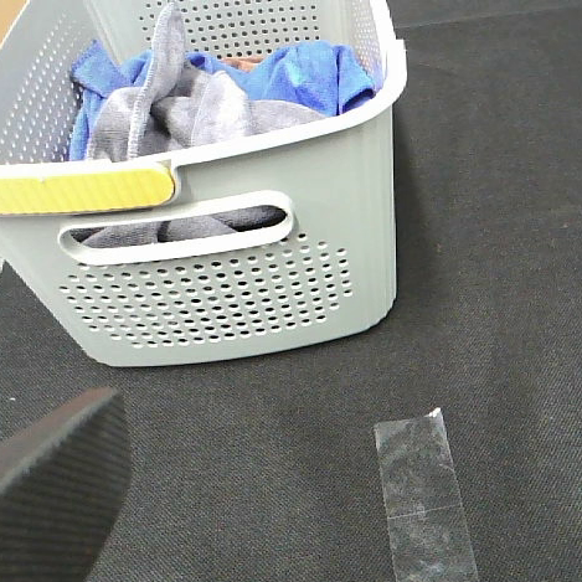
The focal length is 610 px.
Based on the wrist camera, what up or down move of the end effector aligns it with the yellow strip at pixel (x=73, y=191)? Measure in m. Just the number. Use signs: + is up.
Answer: +0.006
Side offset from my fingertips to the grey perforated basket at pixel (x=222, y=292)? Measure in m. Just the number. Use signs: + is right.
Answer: -0.083
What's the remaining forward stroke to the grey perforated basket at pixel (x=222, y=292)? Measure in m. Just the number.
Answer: 0.239
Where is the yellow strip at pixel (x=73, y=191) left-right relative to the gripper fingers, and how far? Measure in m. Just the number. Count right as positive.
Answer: -0.132
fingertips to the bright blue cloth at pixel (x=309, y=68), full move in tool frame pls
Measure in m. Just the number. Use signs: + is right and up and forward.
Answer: (-0.042, +0.048, +0.435)
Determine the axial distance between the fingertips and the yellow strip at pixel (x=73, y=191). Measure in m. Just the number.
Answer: 0.177
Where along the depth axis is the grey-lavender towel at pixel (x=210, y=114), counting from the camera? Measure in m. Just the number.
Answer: 0.450
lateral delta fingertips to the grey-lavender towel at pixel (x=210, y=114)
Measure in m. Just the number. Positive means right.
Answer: -0.110
